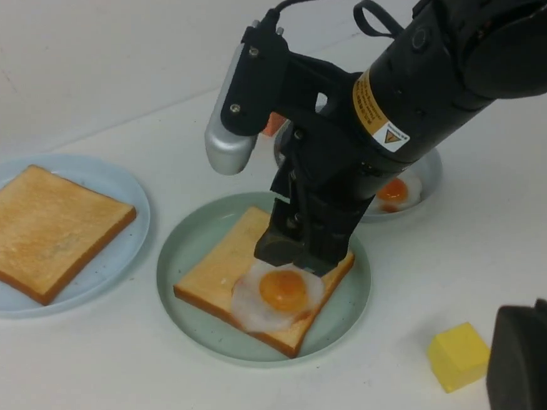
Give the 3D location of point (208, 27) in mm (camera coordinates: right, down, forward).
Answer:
(-73, -200, 646)

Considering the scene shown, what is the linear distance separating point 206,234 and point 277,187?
0.15 metres

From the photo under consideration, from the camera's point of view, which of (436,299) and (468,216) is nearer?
(436,299)

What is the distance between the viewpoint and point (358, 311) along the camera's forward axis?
47.1 centimetres

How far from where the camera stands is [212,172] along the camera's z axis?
60.4 cm

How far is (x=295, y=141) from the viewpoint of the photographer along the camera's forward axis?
34.2cm

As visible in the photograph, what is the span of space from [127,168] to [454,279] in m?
0.35

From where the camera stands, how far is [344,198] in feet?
1.16

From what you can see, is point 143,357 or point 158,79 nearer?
point 143,357

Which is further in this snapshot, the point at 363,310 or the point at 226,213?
the point at 226,213

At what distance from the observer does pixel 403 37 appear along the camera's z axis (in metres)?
0.27

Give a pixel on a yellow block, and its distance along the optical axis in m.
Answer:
[458, 356], 0.417 m

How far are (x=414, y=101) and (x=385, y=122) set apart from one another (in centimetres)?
2.3

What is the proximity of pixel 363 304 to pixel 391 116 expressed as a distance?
0.23 m

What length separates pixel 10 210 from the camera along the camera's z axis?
0.52 meters

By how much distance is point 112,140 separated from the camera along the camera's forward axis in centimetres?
63.3

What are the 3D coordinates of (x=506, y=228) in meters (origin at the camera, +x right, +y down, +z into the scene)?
(0.240, 0.024, 0.567)

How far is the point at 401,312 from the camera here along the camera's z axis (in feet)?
1.59
